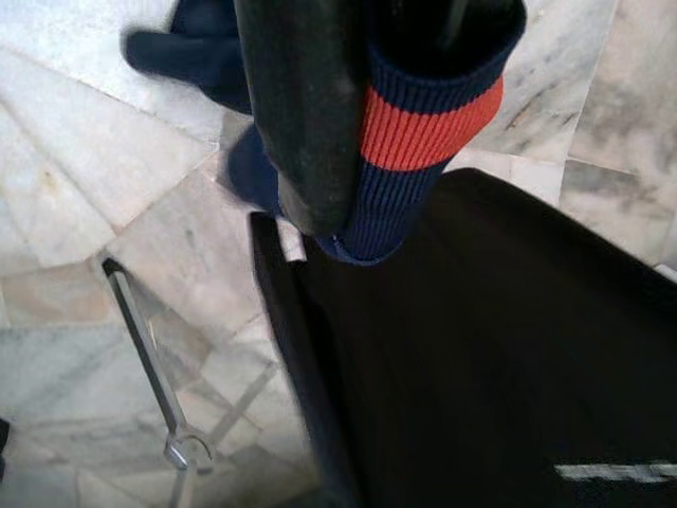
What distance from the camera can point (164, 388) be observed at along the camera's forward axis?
2.216 feet

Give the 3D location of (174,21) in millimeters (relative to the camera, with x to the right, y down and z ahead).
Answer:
(-213, -308, 544)

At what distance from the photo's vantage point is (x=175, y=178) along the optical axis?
0.734 m

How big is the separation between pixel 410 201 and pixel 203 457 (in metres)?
0.677

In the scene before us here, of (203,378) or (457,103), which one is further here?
(203,378)

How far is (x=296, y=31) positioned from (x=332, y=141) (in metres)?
0.017

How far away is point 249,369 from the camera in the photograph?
39.47 inches

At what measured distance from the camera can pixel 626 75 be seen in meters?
0.800

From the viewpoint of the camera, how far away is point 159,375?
689mm

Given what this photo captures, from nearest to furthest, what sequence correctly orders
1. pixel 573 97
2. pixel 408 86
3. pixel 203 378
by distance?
1. pixel 408 86
2. pixel 573 97
3. pixel 203 378

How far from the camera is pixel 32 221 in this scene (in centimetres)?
73.2

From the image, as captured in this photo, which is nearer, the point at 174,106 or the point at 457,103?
the point at 457,103

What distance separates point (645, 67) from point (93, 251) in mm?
1093

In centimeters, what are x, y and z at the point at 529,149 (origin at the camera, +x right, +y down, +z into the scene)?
(38.1, -22.1, 84.2)

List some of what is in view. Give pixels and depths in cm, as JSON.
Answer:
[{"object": "navy garment", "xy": [407, 138], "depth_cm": 6.1}]

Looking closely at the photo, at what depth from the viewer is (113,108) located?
0.660 m

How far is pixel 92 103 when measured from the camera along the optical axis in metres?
0.650

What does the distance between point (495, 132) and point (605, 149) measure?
0.268 meters
